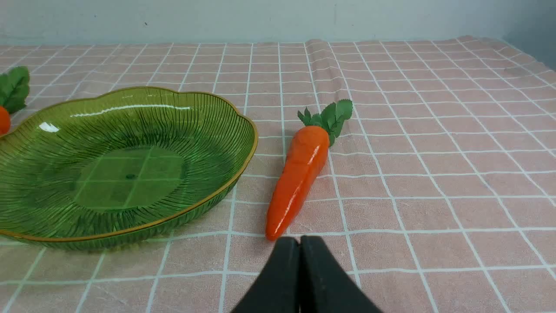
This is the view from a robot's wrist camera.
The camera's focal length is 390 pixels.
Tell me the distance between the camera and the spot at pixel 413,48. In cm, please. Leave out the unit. 68.5
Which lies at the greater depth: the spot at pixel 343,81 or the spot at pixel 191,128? spot at pixel 343,81
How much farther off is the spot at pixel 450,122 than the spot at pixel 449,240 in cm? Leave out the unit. 15.5
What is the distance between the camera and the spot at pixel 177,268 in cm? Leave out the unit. 29.1
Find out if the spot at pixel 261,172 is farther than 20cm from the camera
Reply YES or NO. YES.
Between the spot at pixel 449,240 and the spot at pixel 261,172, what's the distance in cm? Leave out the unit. 18.0
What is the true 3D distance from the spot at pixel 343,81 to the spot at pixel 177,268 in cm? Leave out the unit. 37.9
